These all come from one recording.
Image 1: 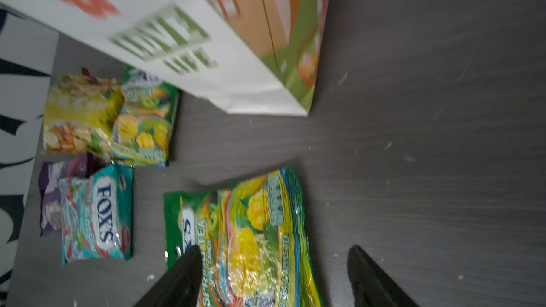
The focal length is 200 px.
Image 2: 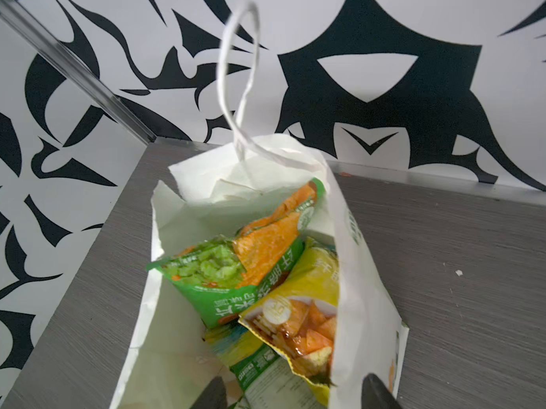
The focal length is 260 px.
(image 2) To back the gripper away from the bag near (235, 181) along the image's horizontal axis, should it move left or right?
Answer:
right
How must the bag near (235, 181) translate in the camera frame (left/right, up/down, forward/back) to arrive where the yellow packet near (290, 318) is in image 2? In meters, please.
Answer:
right 0.045, down 0.097, back 0.029
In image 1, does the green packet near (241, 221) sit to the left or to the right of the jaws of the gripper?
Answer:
left
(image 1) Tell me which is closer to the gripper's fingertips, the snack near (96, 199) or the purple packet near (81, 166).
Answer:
snack
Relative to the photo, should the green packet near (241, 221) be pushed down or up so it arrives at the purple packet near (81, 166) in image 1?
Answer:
up
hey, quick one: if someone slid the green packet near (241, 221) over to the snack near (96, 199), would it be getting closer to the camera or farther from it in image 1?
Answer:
farther
